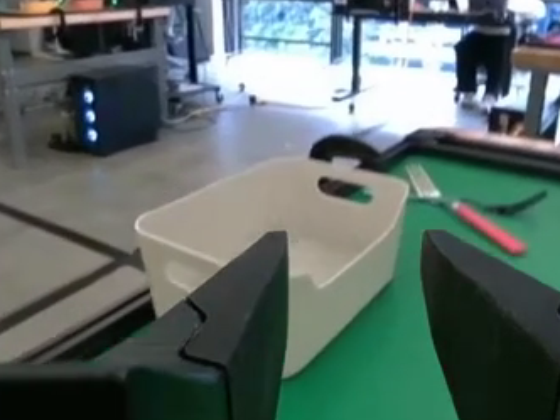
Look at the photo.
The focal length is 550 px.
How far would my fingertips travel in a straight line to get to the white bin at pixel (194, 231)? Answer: Looks like 34.5 cm.
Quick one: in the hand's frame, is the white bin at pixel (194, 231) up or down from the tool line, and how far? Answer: Go 14.8 cm down.
